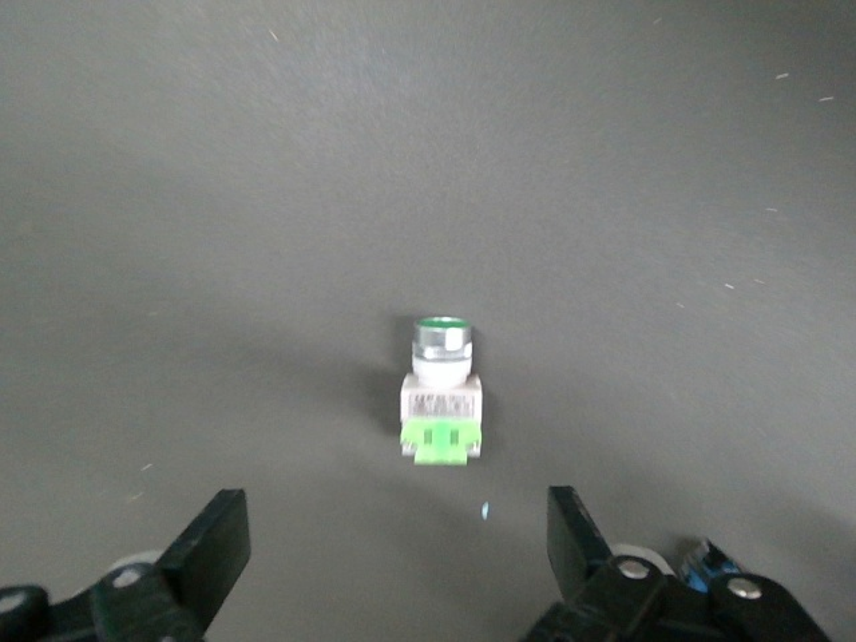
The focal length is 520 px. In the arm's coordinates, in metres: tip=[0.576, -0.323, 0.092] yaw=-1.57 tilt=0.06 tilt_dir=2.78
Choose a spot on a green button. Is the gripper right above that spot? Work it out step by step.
Green button: at (442, 393)
Where the gripper would land: (412, 440)
Gap right in the picture ≈ 0.014 m
Gap up in the picture ≈ 0.022 m
Picture right, in the arm's axes = (cos(yaw), sin(yaw)) = (cos(-1.57), sin(-1.57)) = (0.001, -1.000)
Picture up, in the arm's axes = (-sin(yaw), cos(yaw)) = (1.000, 0.001)
Move = gap right × picture right + gap up × picture up = 0.014 × (0.001, -1.000) + 0.022 × (1.000, 0.001) = (0.022, -0.014) m
New position = tip + move = (0.576, -0.323) + (0.022, -0.014) = (0.598, -0.337) m
Length of the move = √(0.022² + (-0.014)²) = 0.026 m
Lined up (within 0.02 m)? 0.026 ≥ 0.02, so no
